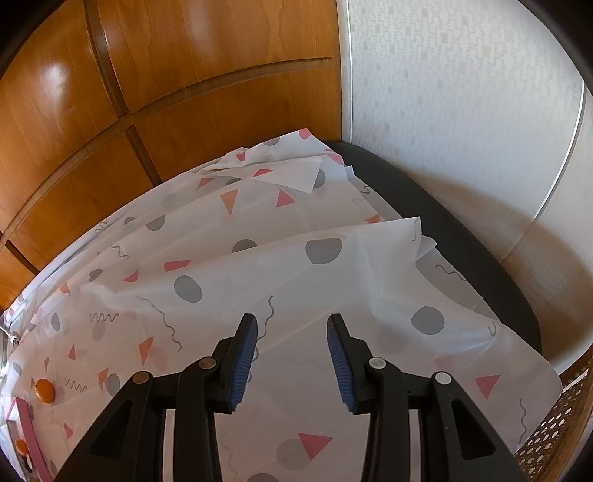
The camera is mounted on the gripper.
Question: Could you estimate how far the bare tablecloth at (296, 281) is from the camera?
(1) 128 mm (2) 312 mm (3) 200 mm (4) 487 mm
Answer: 3

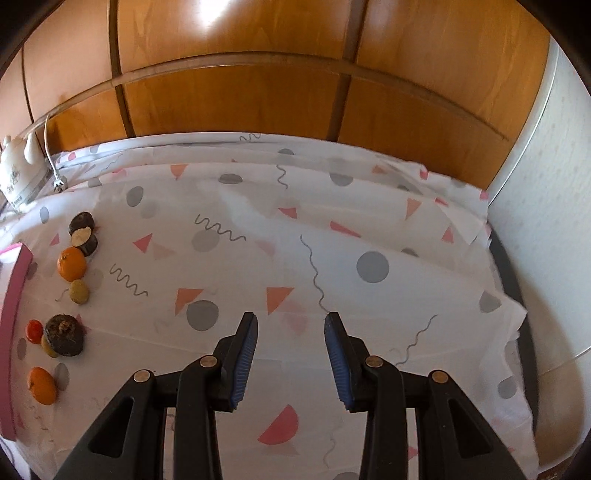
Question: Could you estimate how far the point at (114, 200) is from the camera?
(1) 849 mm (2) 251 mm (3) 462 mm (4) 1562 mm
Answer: 2

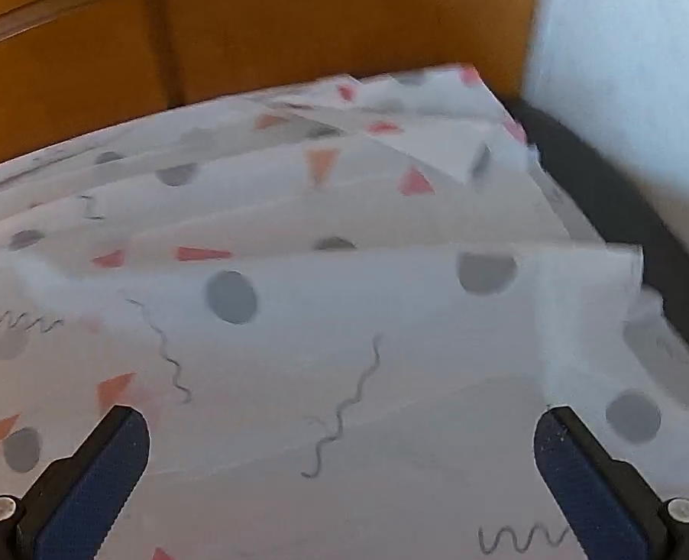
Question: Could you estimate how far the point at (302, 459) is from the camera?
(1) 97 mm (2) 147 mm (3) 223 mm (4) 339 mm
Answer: 3

